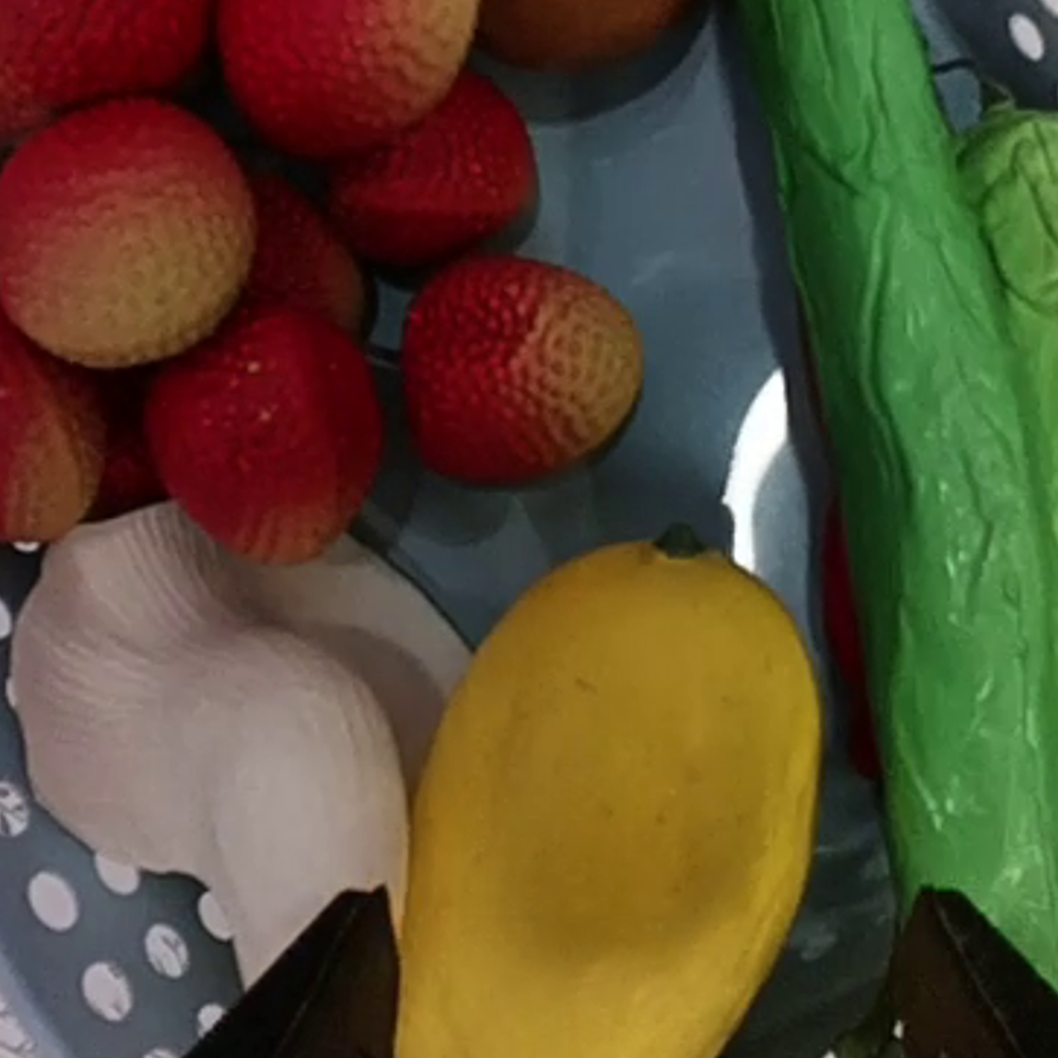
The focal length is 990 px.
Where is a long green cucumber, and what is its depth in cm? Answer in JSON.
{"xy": [899, 287], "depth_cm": 12.6}
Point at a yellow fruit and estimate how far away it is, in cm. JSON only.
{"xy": [613, 820], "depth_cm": 11.6}
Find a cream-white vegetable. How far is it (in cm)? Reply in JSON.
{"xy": [205, 695], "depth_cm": 12.3}
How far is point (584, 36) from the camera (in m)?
0.151
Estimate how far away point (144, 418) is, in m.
0.135
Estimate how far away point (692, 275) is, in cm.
17.9
